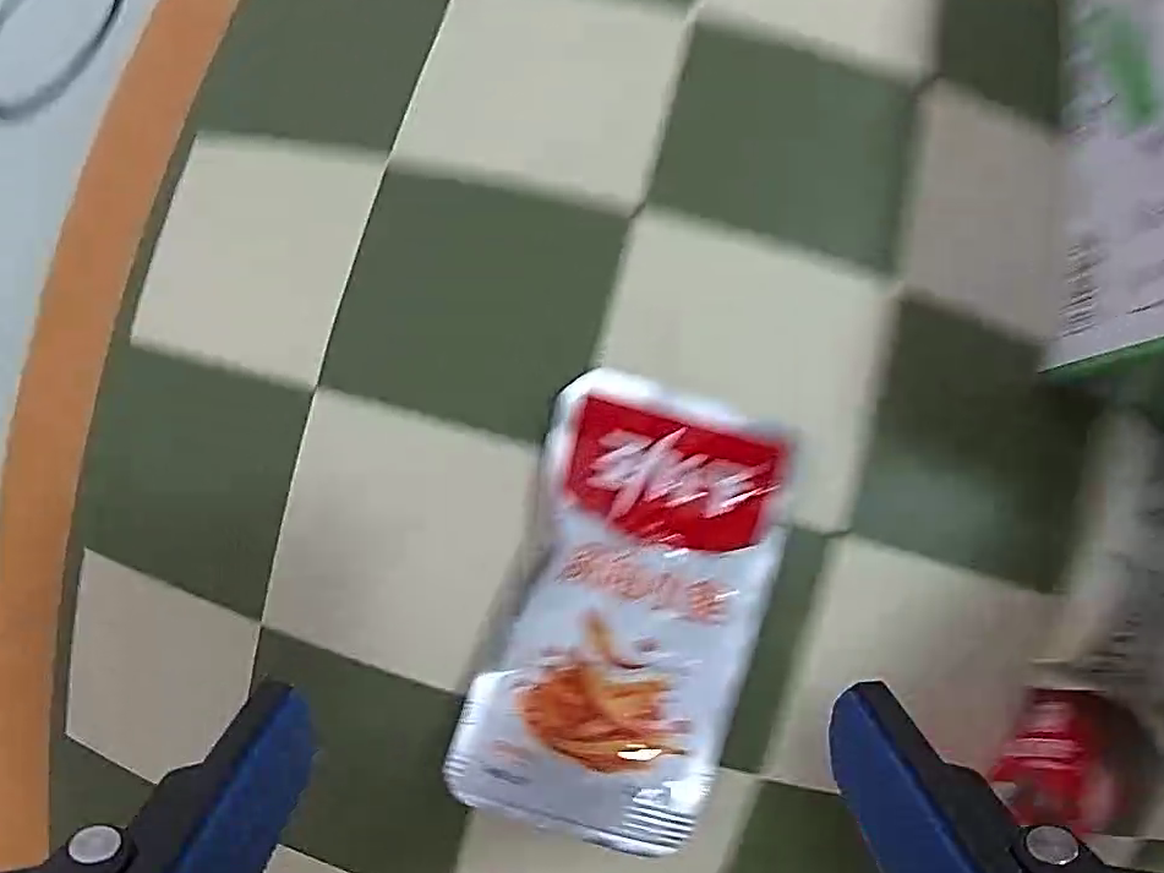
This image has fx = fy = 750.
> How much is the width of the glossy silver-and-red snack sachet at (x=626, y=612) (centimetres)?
6.7 centimetres
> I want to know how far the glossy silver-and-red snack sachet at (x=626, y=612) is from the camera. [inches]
8.0 inches
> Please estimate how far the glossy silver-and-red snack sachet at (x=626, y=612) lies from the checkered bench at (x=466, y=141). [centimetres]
14.7 centimetres
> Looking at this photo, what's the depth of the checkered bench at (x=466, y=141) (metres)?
0.210 metres
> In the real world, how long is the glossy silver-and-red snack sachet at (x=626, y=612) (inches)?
5.0 inches
